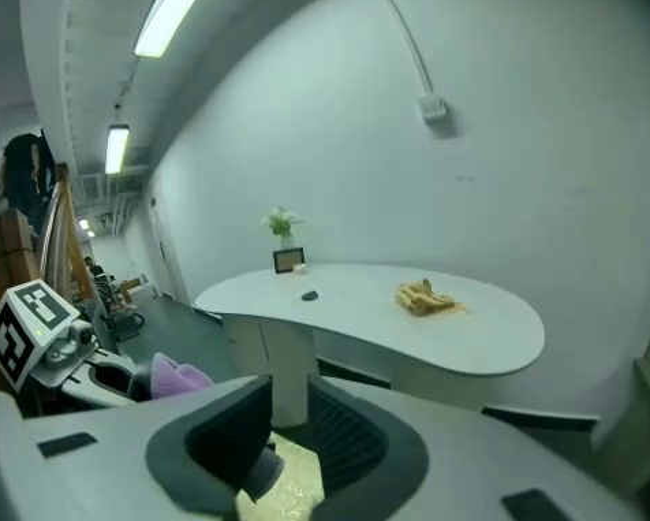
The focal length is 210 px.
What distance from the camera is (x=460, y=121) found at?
24.08 inches

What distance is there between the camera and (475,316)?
411 mm

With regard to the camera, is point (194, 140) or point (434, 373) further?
point (194, 140)

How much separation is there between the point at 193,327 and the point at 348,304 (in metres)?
2.406

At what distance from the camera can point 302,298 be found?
2.106 ft

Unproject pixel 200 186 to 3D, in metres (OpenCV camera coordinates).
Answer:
(-1.092, -0.688, 1.603)

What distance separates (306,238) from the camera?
3.627ft

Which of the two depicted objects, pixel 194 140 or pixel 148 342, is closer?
pixel 194 140

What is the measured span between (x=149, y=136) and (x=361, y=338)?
10.990 feet

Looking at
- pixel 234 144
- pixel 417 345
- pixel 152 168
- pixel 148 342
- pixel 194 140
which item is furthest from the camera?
pixel 152 168

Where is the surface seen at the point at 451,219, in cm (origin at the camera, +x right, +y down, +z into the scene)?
(46.6, -15.5, 71.9)

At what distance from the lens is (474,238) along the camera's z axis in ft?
2.259

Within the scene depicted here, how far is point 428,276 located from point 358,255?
348 mm

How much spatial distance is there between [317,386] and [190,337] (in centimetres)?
250.8

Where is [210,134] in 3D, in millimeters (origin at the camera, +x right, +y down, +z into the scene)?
(-848, -1007, 1342)

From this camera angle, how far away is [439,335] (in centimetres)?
37.3

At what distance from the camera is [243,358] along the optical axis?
744 mm

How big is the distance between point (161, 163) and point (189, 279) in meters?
1.580

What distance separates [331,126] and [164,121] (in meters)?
2.332

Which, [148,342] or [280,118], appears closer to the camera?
[280,118]

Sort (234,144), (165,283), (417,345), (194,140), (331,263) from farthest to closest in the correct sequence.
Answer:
(165,283) → (194,140) → (234,144) → (331,263) → (417,345)

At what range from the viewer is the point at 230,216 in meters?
1.449

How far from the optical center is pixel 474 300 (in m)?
0.485
